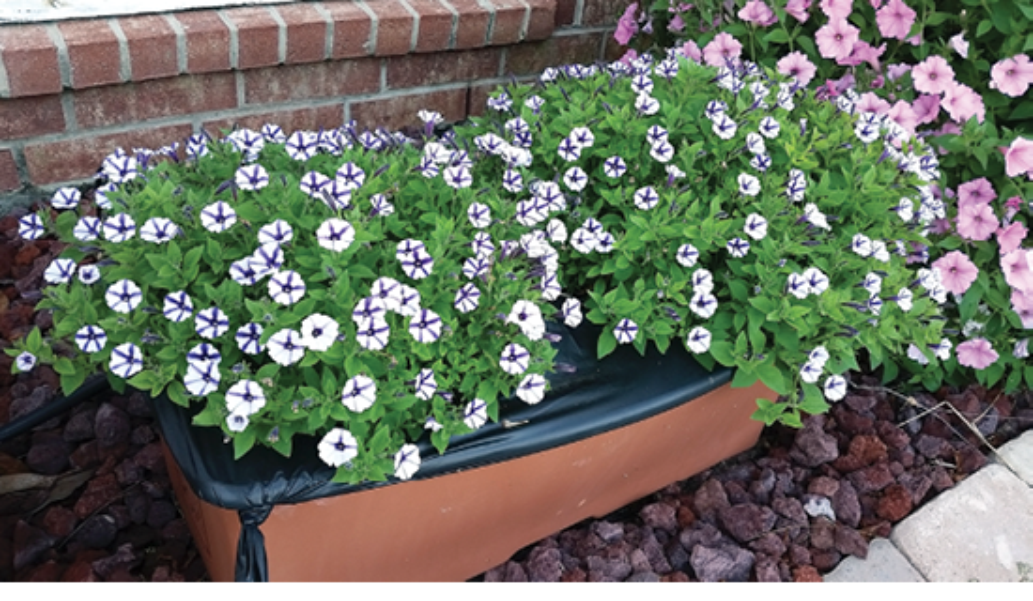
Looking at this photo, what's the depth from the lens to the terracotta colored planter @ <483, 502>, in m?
1.366 m.
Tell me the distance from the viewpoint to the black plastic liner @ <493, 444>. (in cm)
131.2 cm.
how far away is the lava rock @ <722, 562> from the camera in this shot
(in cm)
150.5 cm.
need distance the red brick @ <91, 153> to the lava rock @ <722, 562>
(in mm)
972 mm.
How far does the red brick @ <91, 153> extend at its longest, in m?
0.220 m.
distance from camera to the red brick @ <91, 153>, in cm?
178.3 cm.
